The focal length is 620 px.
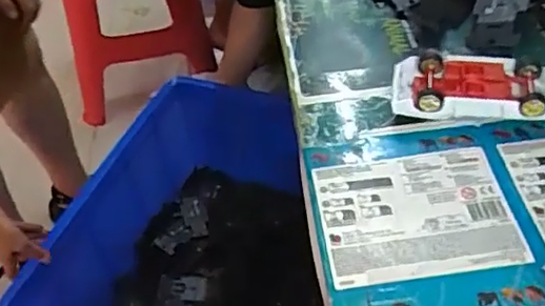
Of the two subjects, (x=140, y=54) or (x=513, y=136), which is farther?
(x=140, y=54)

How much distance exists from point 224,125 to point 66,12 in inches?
16.75

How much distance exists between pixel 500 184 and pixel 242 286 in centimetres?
80.3

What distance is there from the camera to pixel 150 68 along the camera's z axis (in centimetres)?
152.7

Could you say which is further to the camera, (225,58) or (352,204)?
(225,58)

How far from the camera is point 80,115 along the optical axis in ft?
4.95

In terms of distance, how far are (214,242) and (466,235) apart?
86.5cm

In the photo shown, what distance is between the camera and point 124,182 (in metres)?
1.23

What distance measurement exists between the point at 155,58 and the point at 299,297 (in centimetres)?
69.0

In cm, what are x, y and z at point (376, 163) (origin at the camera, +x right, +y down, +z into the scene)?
(8.0, 0.8, 47.7)

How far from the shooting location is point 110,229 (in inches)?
48.05

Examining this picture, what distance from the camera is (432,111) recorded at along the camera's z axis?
484 mm

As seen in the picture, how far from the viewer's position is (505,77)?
496 millimetres

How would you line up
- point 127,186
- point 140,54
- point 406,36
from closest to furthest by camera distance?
point 406,36 < point 127,186 < point 140,54

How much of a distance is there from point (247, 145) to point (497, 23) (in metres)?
0.81

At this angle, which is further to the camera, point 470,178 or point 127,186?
point 127,186

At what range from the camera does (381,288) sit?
1.304 ft

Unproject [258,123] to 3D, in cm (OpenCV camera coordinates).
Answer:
(-2.9, -6.1, 129.1)

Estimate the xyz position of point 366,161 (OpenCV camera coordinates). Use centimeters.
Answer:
(7.3, 0.7, 47.9)

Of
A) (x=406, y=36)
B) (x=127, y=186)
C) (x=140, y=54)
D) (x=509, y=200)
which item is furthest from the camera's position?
(x=140, y=54)

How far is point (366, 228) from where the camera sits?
435mm

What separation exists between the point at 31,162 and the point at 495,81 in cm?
99.7

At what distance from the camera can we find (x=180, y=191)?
4.286 ft
